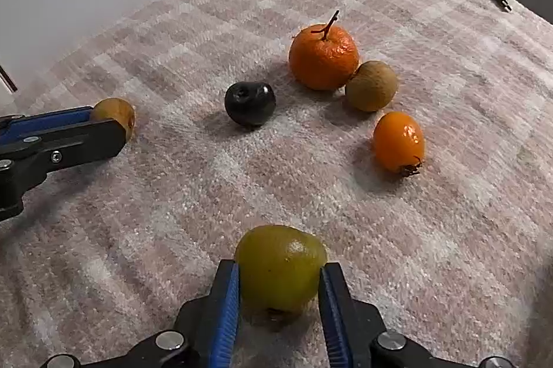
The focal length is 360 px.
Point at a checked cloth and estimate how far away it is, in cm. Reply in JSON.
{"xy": [478, 58], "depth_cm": 20.1}
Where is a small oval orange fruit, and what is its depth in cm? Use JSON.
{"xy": [398, 143], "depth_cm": 15.3}
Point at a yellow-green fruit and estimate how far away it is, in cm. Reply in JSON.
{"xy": [279, 265], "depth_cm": 11.7}
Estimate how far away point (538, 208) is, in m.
0.144
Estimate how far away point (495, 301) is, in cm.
12.4
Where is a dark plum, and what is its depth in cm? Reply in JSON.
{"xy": [249, 103], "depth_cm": 17.1}
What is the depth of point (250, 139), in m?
0.179
